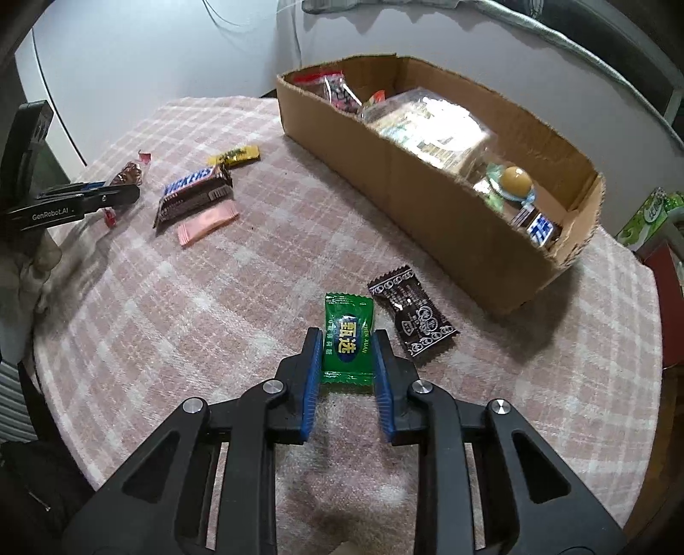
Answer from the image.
Prompt: I'm wondering how far the cardboard box at pixel (428,205) is from the surface at (138,210).
Response: 0.243 m.

Prompt: Which is further off, the cardboard box at pixel (428,205) or the surface at (366,443)?
Response: The cardboard box at pixel (428,205).

Prompt: Please verify whether the lens is less than 0.07 m from the green candy at pixel (349,318). Write 1 for yes and 0 for no.
Response: 0

Prompt: Work out how far the black candy at pixel (413,318) is from the camera's viewpoint.
Response: 0.129 m.

